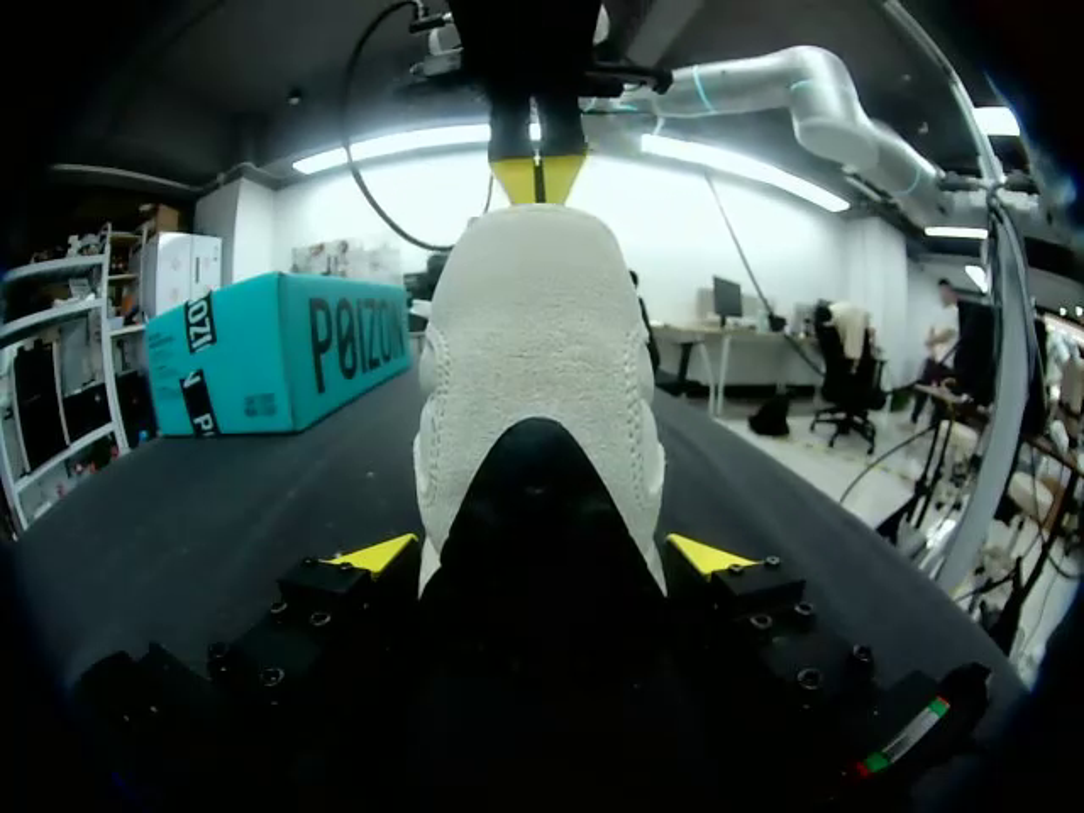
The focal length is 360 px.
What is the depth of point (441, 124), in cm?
214.6
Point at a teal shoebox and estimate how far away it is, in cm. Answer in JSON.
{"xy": [265, 354], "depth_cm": 26.0}
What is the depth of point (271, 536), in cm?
13.8
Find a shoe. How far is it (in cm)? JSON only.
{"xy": [536, 334], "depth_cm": 7.2}
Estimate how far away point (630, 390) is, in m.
0.07
